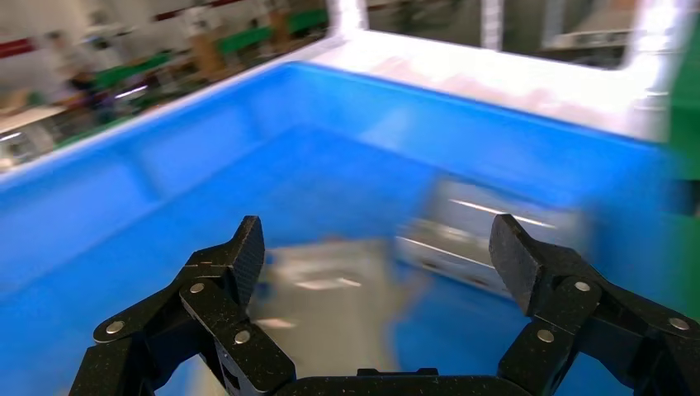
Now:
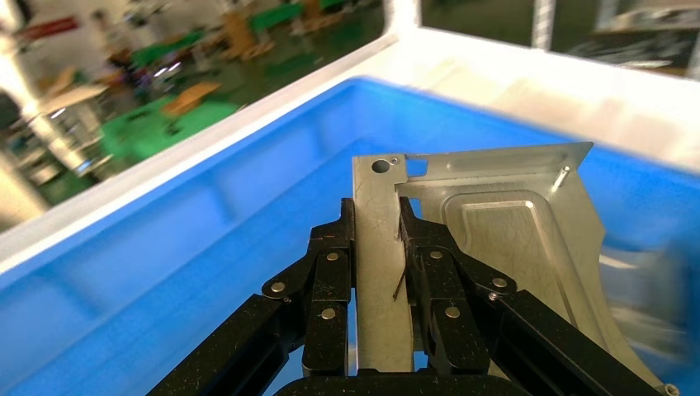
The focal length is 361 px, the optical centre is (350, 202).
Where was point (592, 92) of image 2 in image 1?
[531, 83]
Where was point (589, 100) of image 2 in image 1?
[529, 89]
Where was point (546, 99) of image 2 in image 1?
[489, 90]
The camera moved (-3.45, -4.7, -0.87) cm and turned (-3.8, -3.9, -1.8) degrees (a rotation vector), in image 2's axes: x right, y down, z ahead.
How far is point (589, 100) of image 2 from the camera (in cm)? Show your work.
In image 1: (529, 89)
Lens distortion: small
Without the rotation = (529, 89) rotated by (3.8, 3.9, 1.8) degrees = (570, 64)
Parallax in y = 64 − 100 = -36 px
Pixels from centre = 64 − 202 = -138 px
Depth = (focal length × move down − pixels from centre × move ahead) / parallax = (361 × (-4.7) − (-138) × (-0.87)) / (-36) = (-1696.7 − 120.06) / (-36) = -1816.76 / (-36) = 50.5 cm
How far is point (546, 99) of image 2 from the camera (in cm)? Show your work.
In image 1: (489, 90)
Lens distortion: small
Without the rotation = (489, 90) rotated by (3.8, 3.9, 1.8) degrees = (526, 64)
Parallax in y = 64 − 99 = -35 px
Pixels from centre = 64 − 202 = -138 px
Depth = (focal length × move down − pixels from centre × move ahead) / parallax = (361 × (-4.7) − (-138) × (-0.87)) / (-35) = (-1696.7 − 120.06) / (-35) = -1816.76 / (-35) = 51.9 cm
